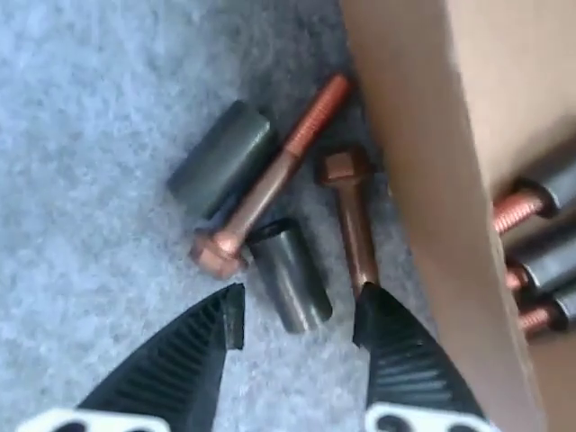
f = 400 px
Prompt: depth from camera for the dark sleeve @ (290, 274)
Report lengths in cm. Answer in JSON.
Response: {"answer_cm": 12.6}

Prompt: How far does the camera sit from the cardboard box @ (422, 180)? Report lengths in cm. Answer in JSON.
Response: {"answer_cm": 10.5}

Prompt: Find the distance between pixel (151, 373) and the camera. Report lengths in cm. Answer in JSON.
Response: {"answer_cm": 8.6}

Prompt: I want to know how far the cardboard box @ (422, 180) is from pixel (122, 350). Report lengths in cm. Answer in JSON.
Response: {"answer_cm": 10.9}

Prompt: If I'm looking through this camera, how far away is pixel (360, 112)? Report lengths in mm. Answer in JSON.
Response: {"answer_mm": 134}

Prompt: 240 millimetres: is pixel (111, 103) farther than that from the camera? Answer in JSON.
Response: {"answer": false}

